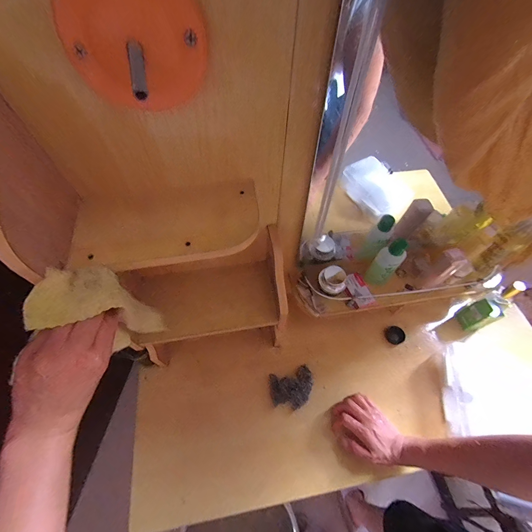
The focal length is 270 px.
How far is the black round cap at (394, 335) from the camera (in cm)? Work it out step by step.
Endpoints: (383, 335), (405, 335)
Physical size ≈ 4.9 cm
Size in pixels = 405 − 383 = 22 px
Distance = focal length × physical size / size in pixels = 270 × 4.9 / 22 = 60.1 cm
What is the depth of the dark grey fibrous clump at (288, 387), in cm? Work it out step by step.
Endpoints: (299, 366), (299, 408)
Physical size ≈ 8.3 cm
Size in pixels = 408 − 366 = 42 px
Distance = focal length × physical size / size in pixels = 270 × 8.3 / 42 = 53.4 cm
